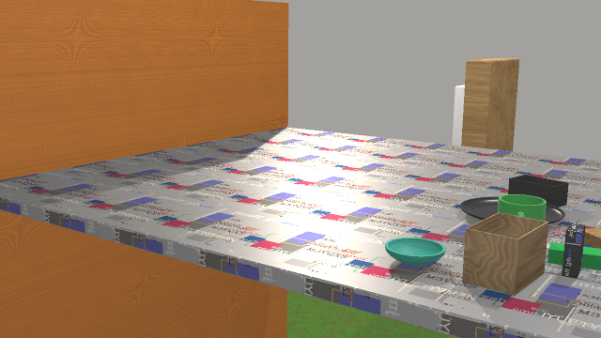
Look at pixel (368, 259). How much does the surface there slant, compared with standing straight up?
90°

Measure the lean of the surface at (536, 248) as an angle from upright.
0°

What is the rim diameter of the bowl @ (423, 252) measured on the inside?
78mm

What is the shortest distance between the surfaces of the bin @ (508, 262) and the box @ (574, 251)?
22mm

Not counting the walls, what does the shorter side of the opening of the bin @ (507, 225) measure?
67mm

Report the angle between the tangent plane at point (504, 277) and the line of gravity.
0°

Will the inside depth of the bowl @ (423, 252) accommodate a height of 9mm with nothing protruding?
yep

